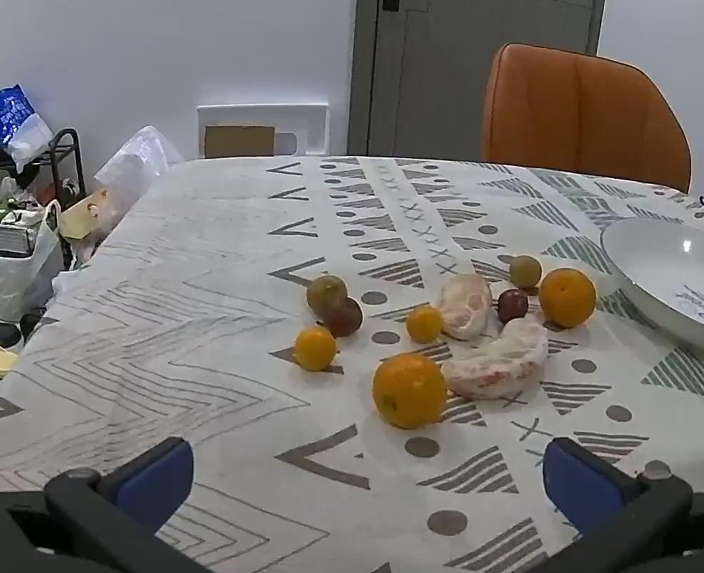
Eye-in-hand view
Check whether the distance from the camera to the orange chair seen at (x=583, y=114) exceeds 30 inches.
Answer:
yes
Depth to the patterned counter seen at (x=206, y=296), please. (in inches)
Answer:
Looks like 14.5 inches.
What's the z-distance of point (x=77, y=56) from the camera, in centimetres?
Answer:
159.9 centimetres, roughly.
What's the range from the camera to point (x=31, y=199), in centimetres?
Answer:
I'd say 159.2 centimetres.
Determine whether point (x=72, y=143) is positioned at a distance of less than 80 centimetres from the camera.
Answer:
no
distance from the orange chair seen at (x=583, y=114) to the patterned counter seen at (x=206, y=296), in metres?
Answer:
It comes to 0.856 metres.
